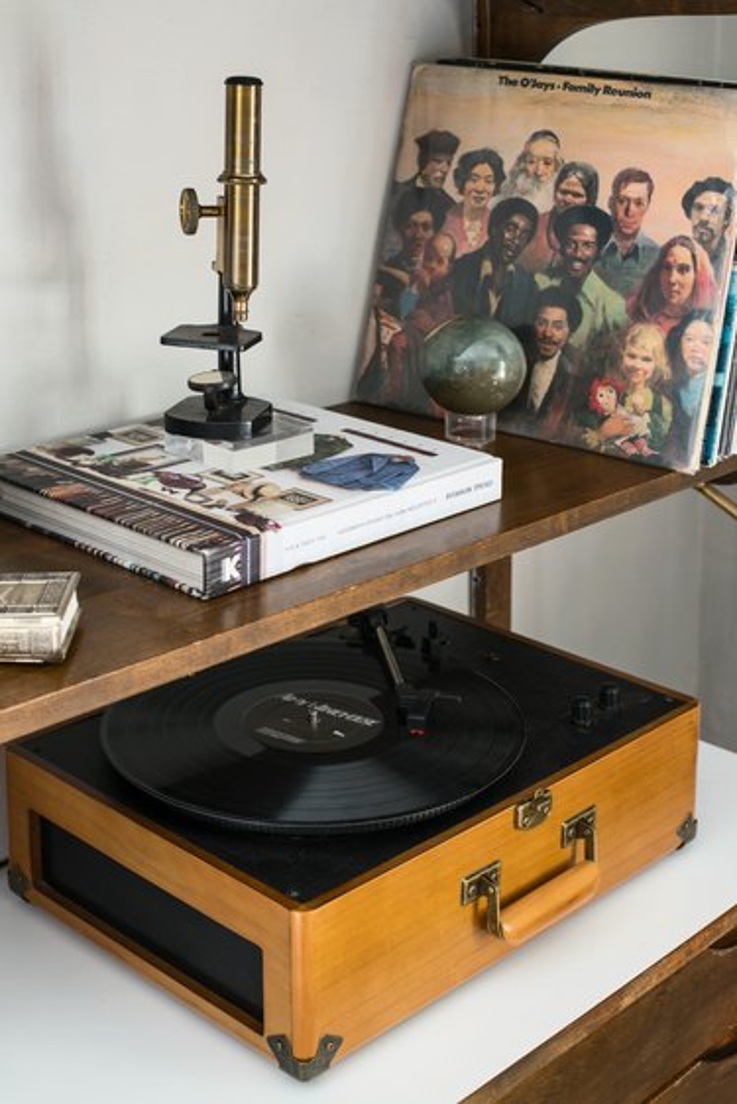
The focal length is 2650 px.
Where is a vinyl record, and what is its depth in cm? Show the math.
Pixel: (311, 741)
Endpoints: (103, 745), (523, 741)
Size in the image = √((523 − 103)² + (745 − 741)²) = 420 px
Real size ≈ 30.6 cm
Depth = focal length × real size ÷ size in the image = 2650 × 30.6 ÷ 420 = 193.1 cm
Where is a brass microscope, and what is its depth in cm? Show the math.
Pixel: (236, 289)
Endpoints: (225, 462), (236, 77)
Size in the image = √((236 − 225)² + (462 − 77)²) = 385 px
Real size ≈ 27.3 cm
Depth = focal length × real size ÷ size in the image = 2650 × 27.3 ÷ 385 = 187.9 cm
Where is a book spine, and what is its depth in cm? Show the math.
Pixel: (380, 517)
Endpoints: (264, 556), (500, 476)
Size in the image = √((500 − 264)² + (556 − 476)²) = 249 px
Real size ≈ 17.2 cm
Depth = focal length × real size ÷ size in the image = 2650 × 17.2 ÷ 249 = 183.1 cm
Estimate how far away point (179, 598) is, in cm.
175.1
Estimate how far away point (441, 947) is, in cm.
185.7
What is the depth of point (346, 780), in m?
1.883
